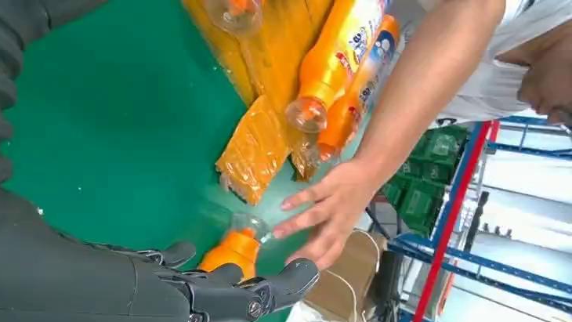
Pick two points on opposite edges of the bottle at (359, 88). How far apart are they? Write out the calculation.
Actual size ≈ 28.1 cm
Endpoints: (321, 159), (397, 22)
Size in pixels = √((397 - 321)² + (159 - 22)²) = 157 px
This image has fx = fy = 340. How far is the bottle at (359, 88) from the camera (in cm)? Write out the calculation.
Depth = focal length · actual size / size in pixels = 340 · 28.1 / 157 = 60.9 cm
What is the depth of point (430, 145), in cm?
288.3
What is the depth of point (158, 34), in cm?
33.5
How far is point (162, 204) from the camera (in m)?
0.40
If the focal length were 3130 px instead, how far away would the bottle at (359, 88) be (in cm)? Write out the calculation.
Depth = focal length · actual size / size in pixels = 3130 · 28.1 / 157 = 560.2 cm
